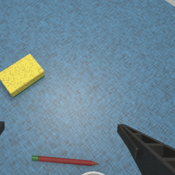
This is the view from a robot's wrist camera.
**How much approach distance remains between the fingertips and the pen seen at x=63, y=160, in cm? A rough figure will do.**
20 centimeters

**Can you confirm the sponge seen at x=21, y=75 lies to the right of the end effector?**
no

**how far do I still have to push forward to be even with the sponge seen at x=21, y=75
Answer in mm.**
275 millimeters

